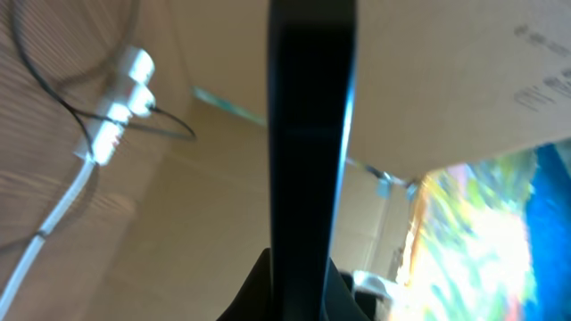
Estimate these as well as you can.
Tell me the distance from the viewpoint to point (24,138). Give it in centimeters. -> 34.8 centimeters.
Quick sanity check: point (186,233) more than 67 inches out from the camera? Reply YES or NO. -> NO.
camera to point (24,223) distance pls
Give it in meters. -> 0.407 meters.
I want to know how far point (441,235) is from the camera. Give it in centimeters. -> 103.7 centimeters.
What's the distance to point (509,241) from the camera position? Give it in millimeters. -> 1092 millimeters.
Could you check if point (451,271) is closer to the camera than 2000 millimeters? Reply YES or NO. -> YES.
